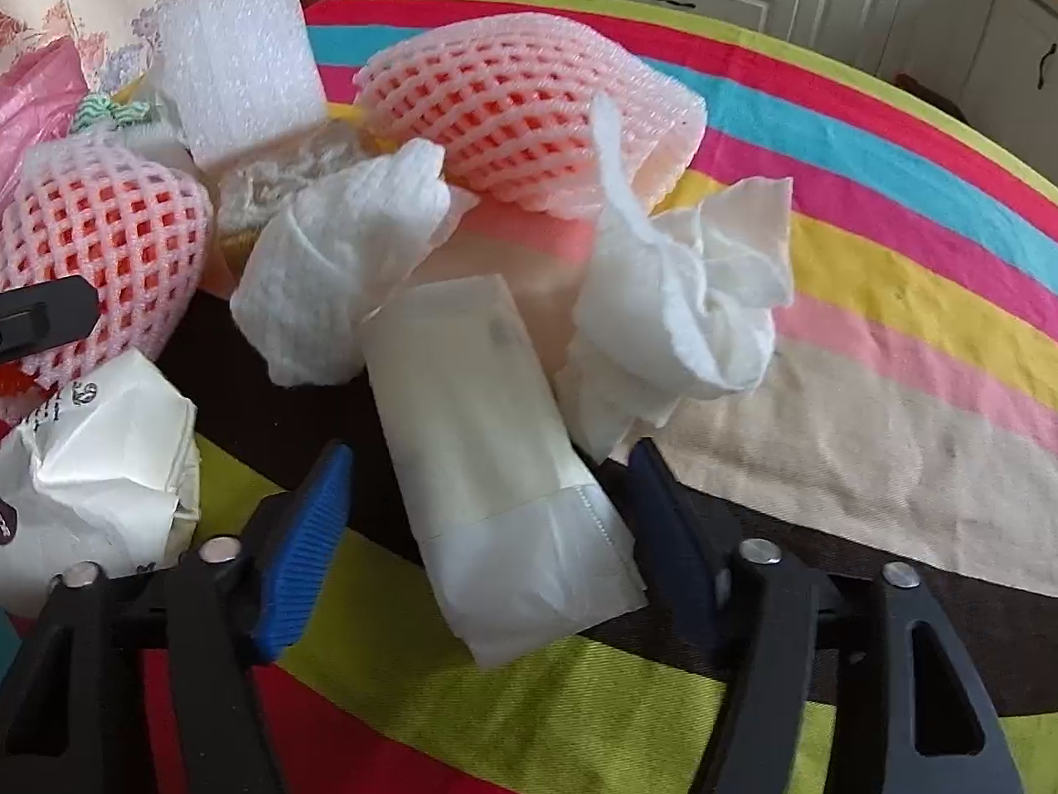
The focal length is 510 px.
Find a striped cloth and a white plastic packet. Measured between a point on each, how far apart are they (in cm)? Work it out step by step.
Striped cloth: pixel (388, 728), depth: about 9.0 cm
White plastic packet: pixel (526, 548), depth: about 9.1 cm
Gap across the image: about 6.0 cm
Depth gap = 9.1 - 9.0 = 0.1 cm
Distance = sqrt(gap across the image^2 + depth gap^2) = sqrt(6.0^2 + 0.1^2) = 6.0 cm
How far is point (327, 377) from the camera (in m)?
0.13
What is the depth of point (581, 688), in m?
0.10
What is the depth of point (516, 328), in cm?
12.5
